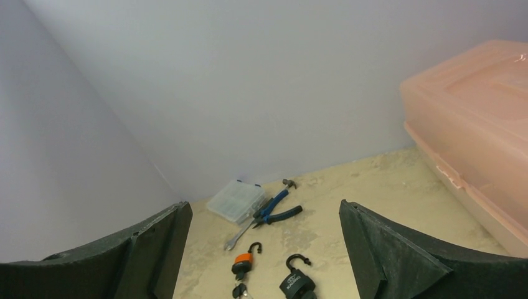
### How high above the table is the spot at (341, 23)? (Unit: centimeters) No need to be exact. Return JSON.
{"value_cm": 36}

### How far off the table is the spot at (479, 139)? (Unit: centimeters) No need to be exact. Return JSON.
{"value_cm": 21}

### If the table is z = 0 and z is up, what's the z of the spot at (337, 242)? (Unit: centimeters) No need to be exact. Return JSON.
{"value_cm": 0}

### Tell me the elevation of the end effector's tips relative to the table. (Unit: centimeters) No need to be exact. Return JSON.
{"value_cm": 36}

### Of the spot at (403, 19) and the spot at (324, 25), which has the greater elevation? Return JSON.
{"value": "spot at (324, 25)"}

